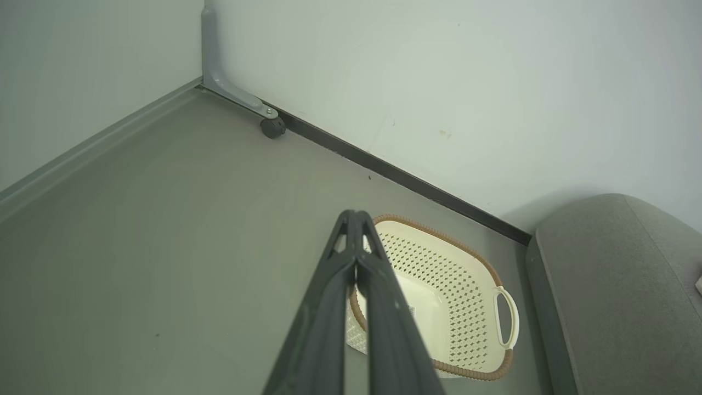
the point at (x=441, y=85) distance from lens	601 mm
closest between the point at (x=215, y=215) and the point at (x=310, y=210)	the point at (x=215, y=215)
farther target (the point at (x=508, y=210), the point at (x=127, y=168))	the point at (x=508, y=210)
the point at (x=126, y=108) depth (from camera)	502 mm
range to the point at (x=156, y=143)	584 mm
